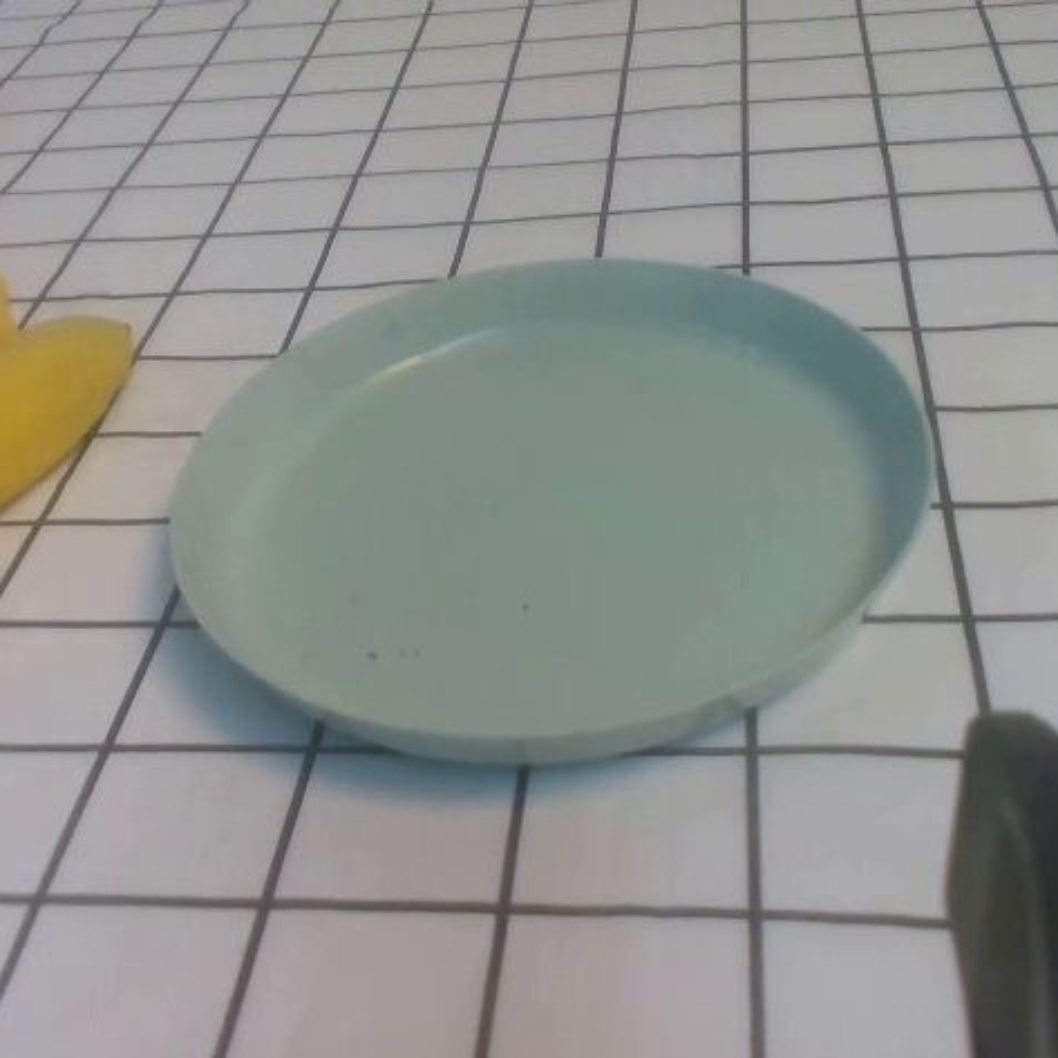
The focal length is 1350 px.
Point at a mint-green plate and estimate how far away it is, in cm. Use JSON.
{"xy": [540, 513], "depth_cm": 35.3}
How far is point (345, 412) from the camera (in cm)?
39.3
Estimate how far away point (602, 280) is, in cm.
41.0
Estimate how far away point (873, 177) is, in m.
0.479
